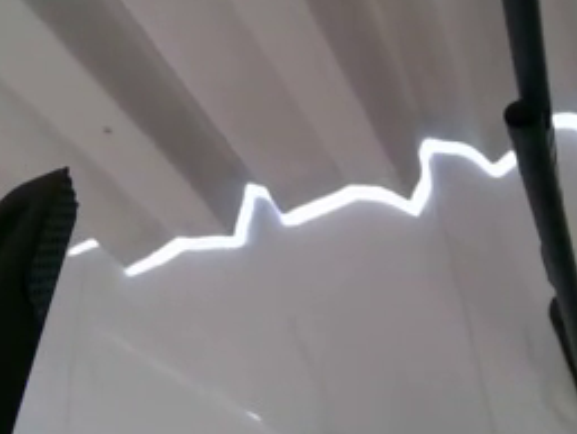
Question: what depth is point (560, 151) at
Answer: approx. 126 cm

Question: What's the camera depth reading for point (268, 100)?
Answer: approx. 121 cm

Question: Need the closer of point (544, 176) and point (290, 187) to the camera.
Answer: point (544, 176)

Question: Point (147, 93) is how far from point (560, 151)?
Answer: approx. 71 cm

Question: Can you tell how far point (409, 147) is from the camera?
Answer: approx. 131 cm

Question: What distance is there between point (268, 100) and point (544, 176)?
Answer: approx. 75 cm

Question: how far apart point (290, 187) and point (409, 147)
Answer: approx. 23 cm

Question: Tell me the distance between the camera and point (147, 93).
Answer: approx. 119 cm

